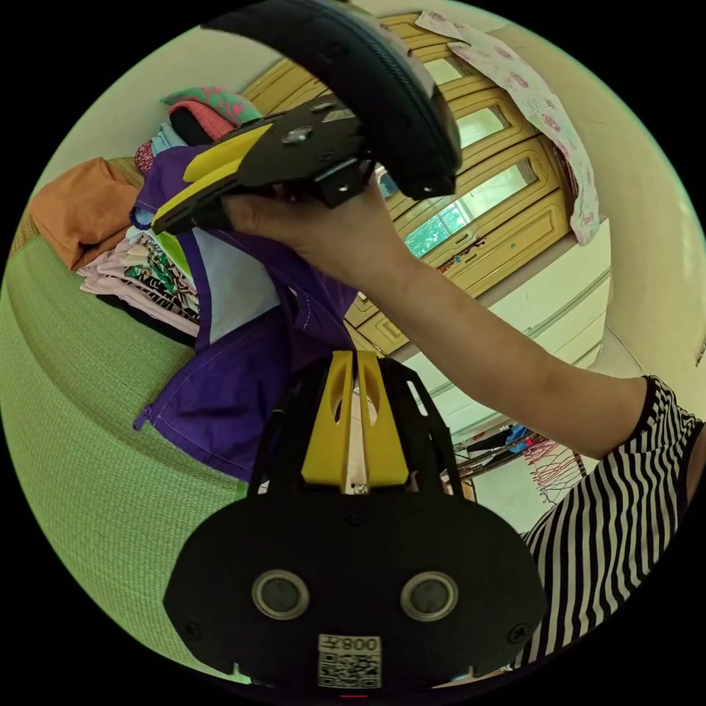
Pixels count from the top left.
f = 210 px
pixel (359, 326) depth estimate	1488 millimetres
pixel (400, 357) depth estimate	1565 millimetres
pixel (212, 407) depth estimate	295 millimetres
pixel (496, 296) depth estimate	1187 millimetres
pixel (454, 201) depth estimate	845 millimetres
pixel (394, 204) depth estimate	872 millimetres
